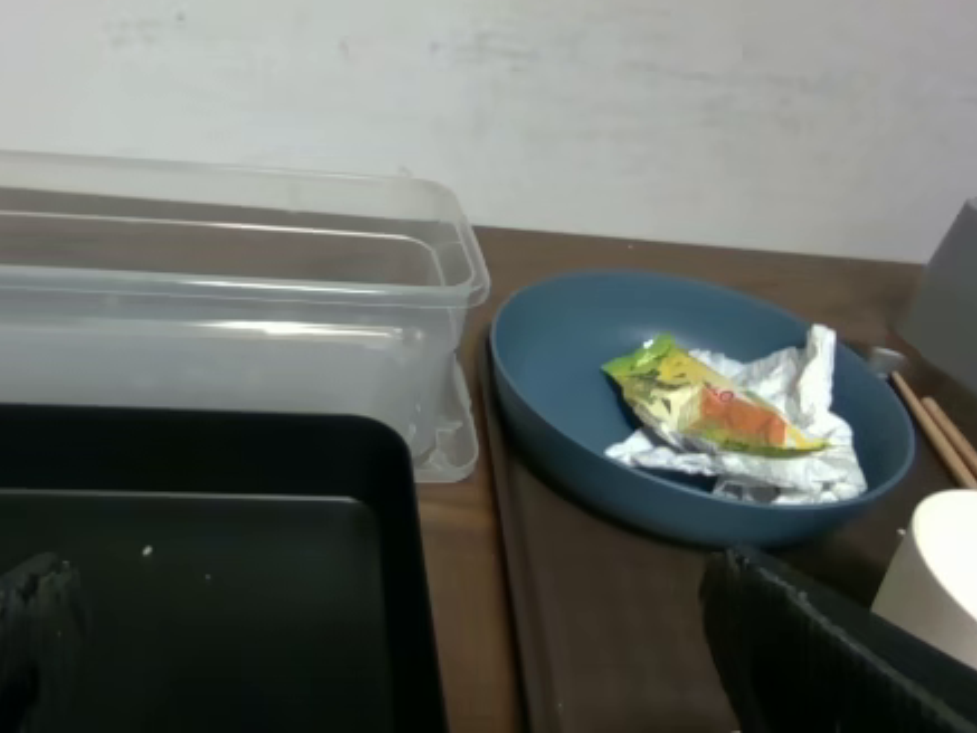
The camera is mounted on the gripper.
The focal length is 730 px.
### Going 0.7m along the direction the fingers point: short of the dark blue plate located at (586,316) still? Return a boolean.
false

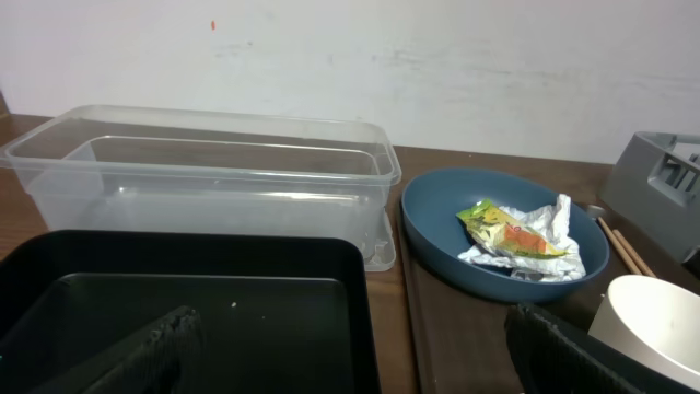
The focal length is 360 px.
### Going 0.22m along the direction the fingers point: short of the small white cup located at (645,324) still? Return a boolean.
false

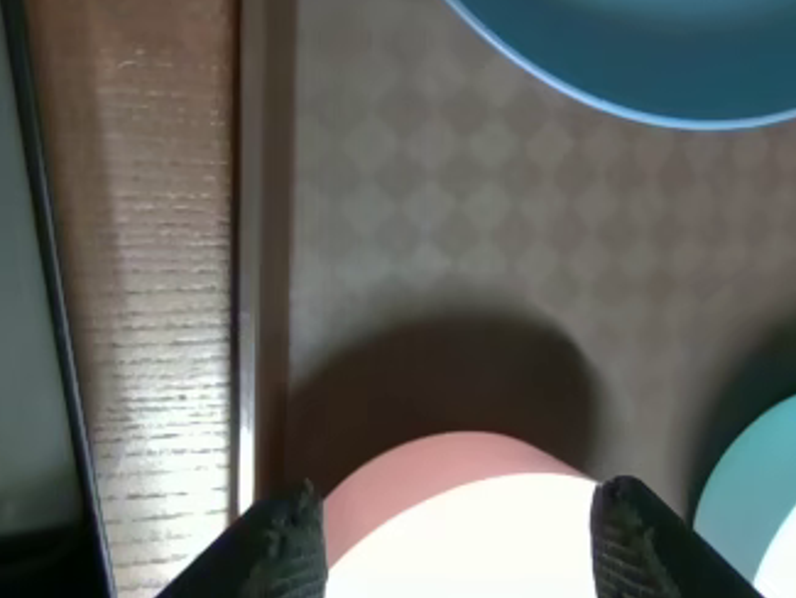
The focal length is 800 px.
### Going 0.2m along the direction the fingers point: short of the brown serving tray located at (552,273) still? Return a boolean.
false

